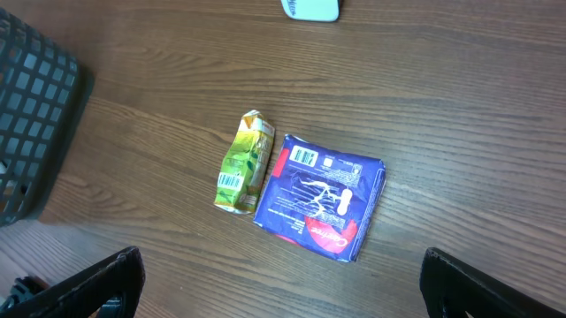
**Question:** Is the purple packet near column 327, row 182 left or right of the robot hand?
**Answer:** Right

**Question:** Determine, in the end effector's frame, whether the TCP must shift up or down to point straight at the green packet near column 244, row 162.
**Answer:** Down

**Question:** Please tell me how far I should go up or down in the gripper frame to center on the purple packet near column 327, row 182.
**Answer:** Down: 91 mm

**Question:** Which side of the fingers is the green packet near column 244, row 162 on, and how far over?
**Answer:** Left: 49 mm

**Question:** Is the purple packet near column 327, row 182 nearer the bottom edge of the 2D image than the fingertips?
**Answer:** No

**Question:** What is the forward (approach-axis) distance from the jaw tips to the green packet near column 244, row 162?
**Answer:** 270 mm

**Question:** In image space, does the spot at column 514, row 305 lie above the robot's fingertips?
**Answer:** No

